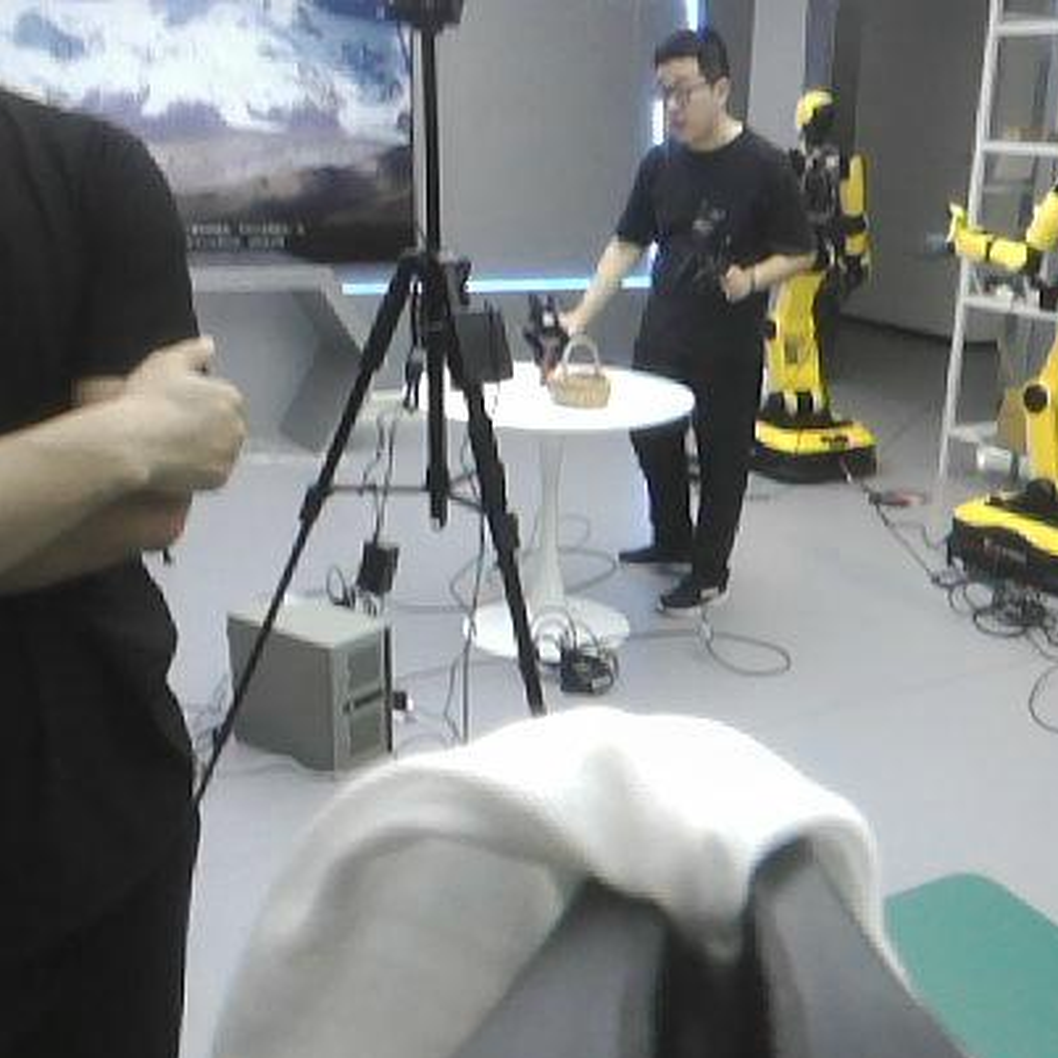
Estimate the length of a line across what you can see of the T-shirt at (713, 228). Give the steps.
Physical size ≈ 47.8 cm
Opposite edges: (700, 153), (736, 358)
Apparent size = sqrt((736 - 700)^2 + (358 - 153)^2) = 208 px
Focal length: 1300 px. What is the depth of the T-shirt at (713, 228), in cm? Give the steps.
Distance from the camera = focal length * physical size / apparent size = 1300 * 47.8 / 208 = 298.7 cm
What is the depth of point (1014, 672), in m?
3.267
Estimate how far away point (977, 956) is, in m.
1.035
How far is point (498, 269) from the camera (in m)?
5.021
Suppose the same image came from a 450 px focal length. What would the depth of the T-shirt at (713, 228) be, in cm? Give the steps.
Distance from the camera = focal length * physical size / apparent size = 450 * 47.8 / 208 = 103.4 cm
